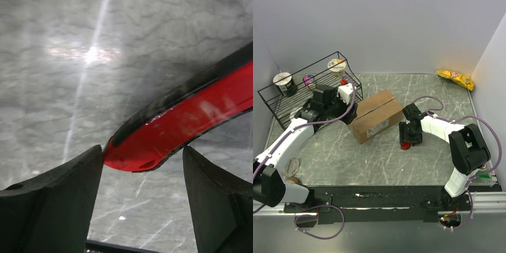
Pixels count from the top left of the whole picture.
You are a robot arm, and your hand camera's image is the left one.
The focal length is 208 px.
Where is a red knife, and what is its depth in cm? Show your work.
Pixel: (214, 101)
Edge pixels: (199, 72), (227, 121)
Size in the image = √((227 - 199)² + (121 - 72)²) = 56 px
Physical size ≈ 3.1 cm
Depth = focal length · physical size / size in the image = 208 · 3.1 / 56 = 11.5 cm
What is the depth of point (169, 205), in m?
0.209
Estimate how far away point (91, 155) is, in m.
0.124
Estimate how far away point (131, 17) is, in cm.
11.2
